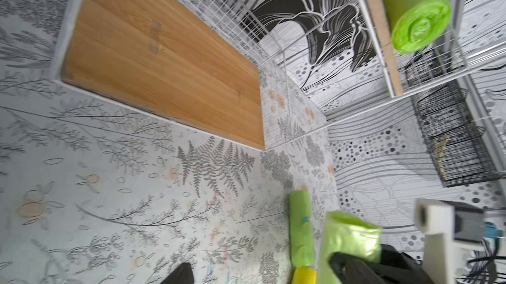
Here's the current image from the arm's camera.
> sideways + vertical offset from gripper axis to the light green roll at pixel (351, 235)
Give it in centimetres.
Go 9.0 centimetres right and 7.0 centimetres down.
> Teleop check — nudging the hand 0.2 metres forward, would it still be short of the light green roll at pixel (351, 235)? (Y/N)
N
